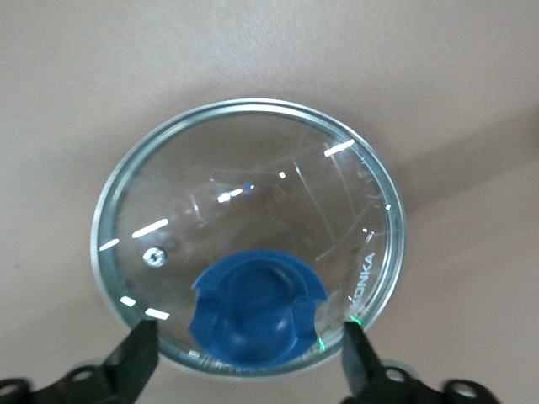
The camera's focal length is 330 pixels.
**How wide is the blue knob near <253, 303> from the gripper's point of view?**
4.9 centimeters

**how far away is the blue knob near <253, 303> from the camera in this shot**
13.1 centimeters

